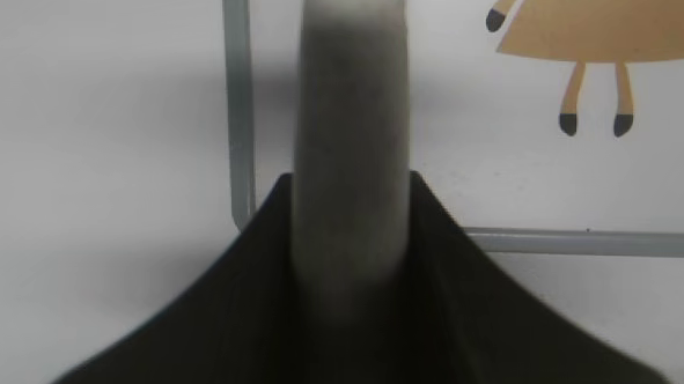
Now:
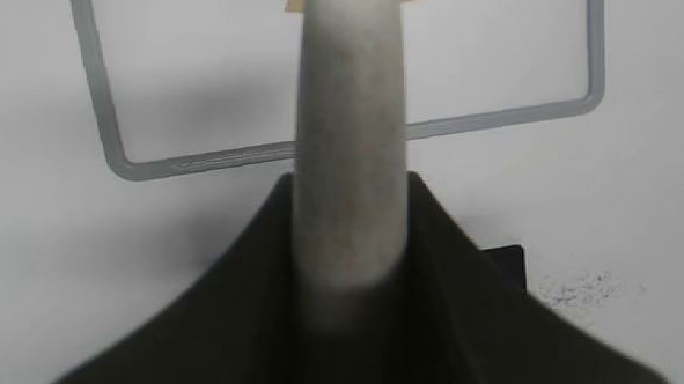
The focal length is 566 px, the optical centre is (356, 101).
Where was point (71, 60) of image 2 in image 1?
[212, 76]
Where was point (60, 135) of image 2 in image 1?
[184, 166]
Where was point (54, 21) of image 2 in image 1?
[201, 25]
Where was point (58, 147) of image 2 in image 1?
[179, 180]
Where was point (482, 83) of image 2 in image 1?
out of view
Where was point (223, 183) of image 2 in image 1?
hidden
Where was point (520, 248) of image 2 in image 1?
out of view
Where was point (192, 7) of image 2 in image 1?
hidden
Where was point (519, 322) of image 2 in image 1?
on the gripper
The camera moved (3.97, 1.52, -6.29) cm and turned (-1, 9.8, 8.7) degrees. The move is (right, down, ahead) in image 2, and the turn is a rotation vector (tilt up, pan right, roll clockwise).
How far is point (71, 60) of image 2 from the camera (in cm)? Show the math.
Same point in image 1: (212, 76)
Lens distortion: small
With the camera's turn undone = (212, 76) rotated by (1, -9.8, -8.7) degrees = (100, 95)
Disparity in y = 95 - 60 = 35 px
Pixels from centre = 95 - 101 = -6 px
Depth = (focal length * move down - pixels from centre * move ahead) / disparity = (566 * 1.52 - (-6) * (-6.29)) / 35 = (860.32 - 37.74) / 35 = 822.58 / 35 = 23.5 cm
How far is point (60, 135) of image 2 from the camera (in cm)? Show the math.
Same point in image 1: (184, 166)
Lens distortion: small
With the camera's turn undone = (184, 166) rotated by (1, -9.8, -8.7) degrees = (85, 195)
Disparity in y = 195 - 135 = 60 px
Pixels from centre = 195 - 101 = 94 px
Depth = (focal length * move down - pixels from centre * move ahead) / disparity = (566 * 1.52 - 94 * (-6.29)) / 60 = (860.32 - (-591.26)) / 60 = 1451.58 / 60 = 24.2 cm
